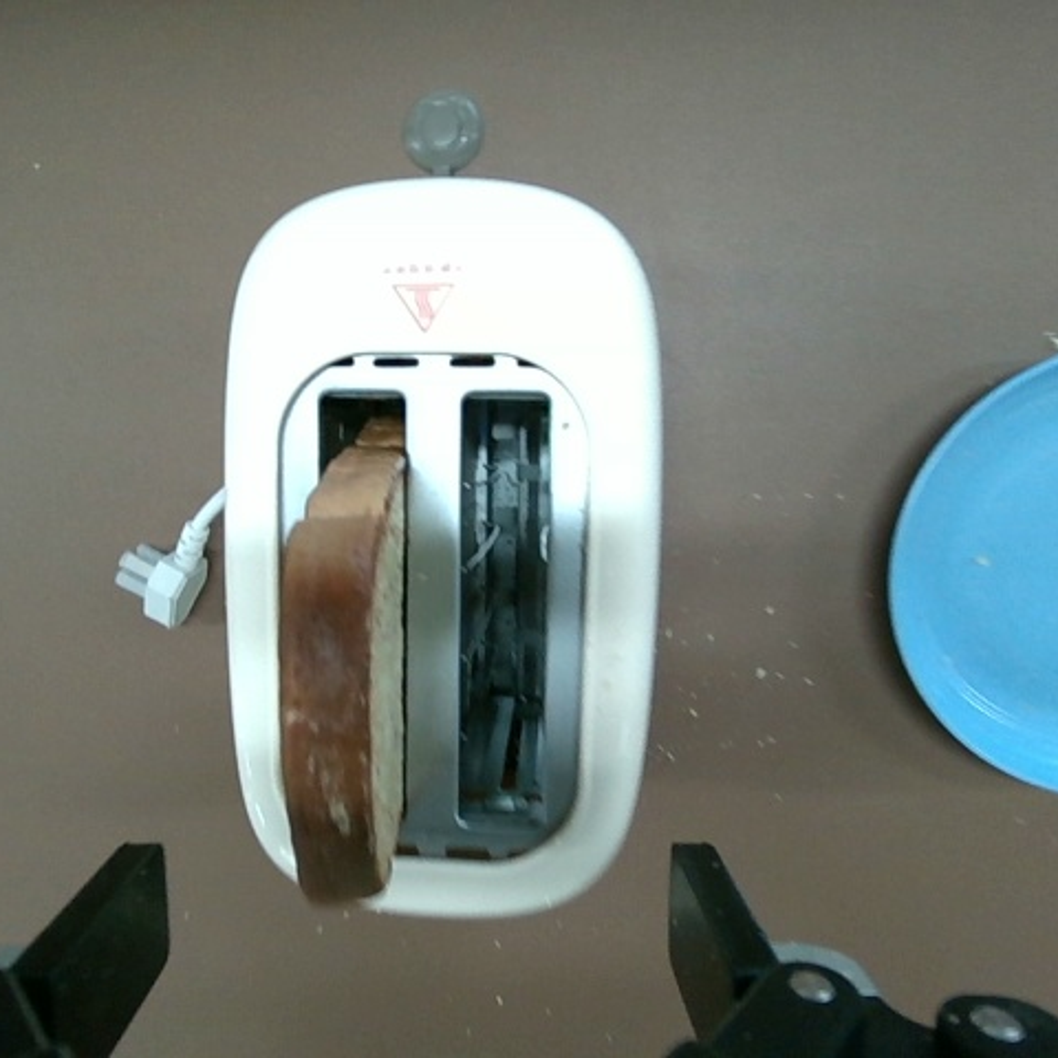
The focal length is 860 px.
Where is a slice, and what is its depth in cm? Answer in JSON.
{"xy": [342, 563], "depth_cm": 18.4}
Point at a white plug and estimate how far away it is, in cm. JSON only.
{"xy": [170, 578], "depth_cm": 39.6}
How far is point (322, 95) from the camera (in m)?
0.388
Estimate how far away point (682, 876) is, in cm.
13.8
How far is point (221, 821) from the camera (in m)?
0.438
